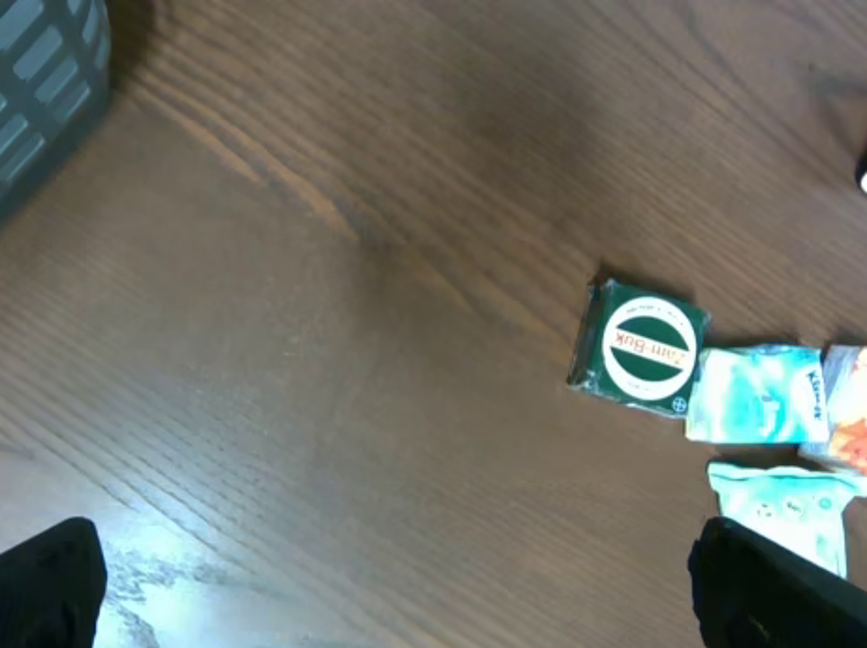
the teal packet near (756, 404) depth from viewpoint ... 33 centimetres
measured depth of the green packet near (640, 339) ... 33 centimetres
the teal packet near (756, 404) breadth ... 5 centimetres
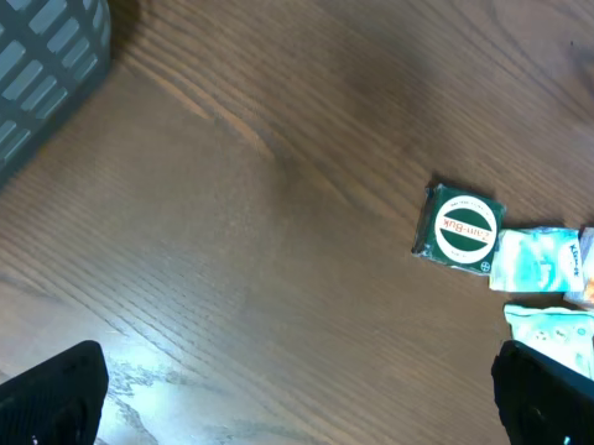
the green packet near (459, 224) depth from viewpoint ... 33 centimetres
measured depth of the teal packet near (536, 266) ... 33 centimetres
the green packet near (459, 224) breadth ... 6 centimetres
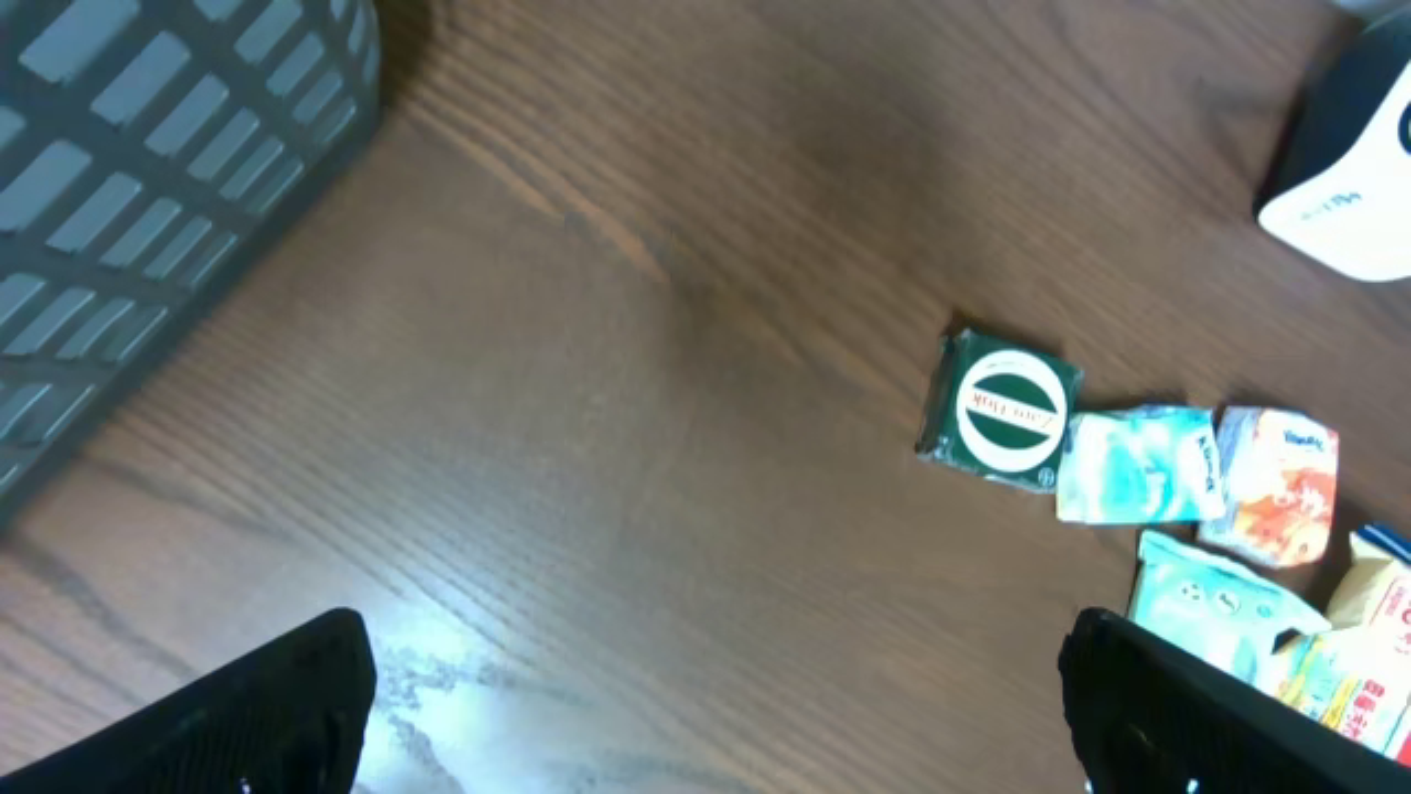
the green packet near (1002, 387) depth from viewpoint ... 33 centimetres
